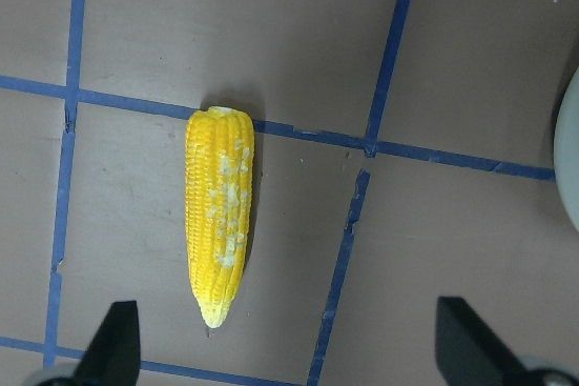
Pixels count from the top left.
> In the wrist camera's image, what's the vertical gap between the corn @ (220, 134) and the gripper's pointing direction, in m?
Estimate: 0.038m up.
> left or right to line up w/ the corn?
My answer: left.
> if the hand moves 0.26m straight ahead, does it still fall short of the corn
No.
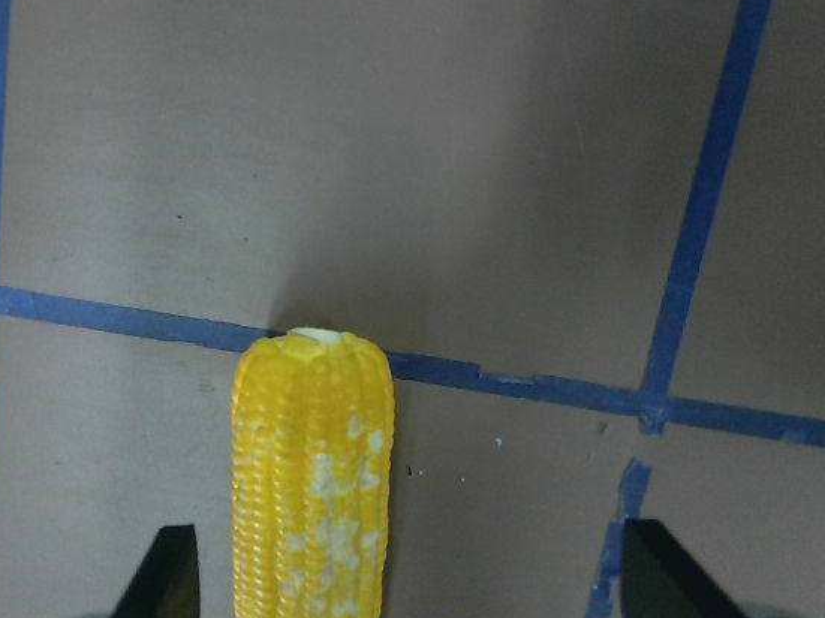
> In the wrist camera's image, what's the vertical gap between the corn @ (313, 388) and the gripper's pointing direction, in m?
Estimate: 0.025m up.
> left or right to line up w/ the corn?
My answer: left.
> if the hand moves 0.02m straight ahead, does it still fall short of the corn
Yes.
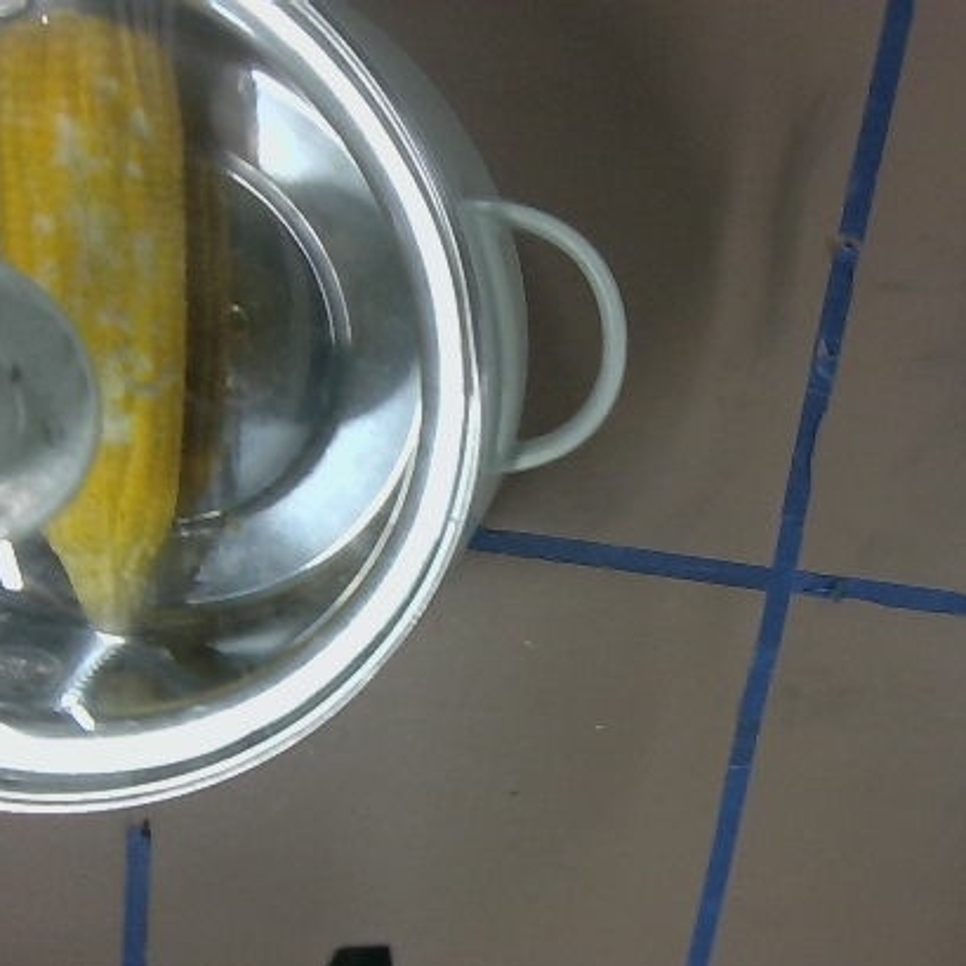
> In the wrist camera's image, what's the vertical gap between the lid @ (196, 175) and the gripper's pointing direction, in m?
Estimate: 0.155m up.
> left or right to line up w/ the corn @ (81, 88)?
My answer: left.
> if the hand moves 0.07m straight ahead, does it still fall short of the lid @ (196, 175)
Yes.
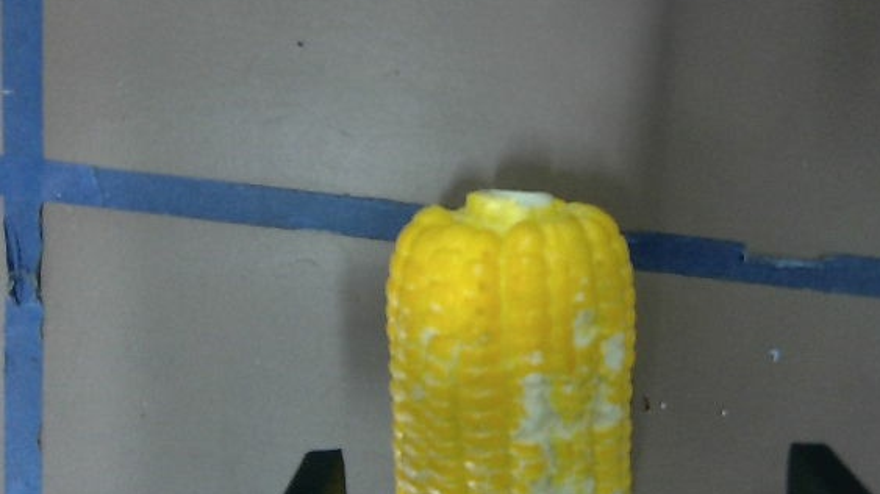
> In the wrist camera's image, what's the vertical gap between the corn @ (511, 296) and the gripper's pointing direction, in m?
Estimate: 0.045m up.
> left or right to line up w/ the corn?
My answer: left.
